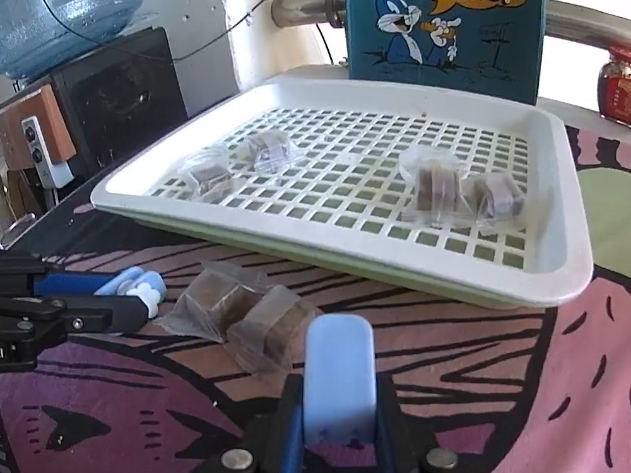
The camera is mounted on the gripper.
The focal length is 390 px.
From the camera's view, relative to the light blue clip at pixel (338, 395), the red jar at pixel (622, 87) is on the right.
the light blue clip is the destination; in depth from the camera, the red jar goes closer
Sliding the light blue clip over to the red jar would move it in the image in this vertical direction: up.
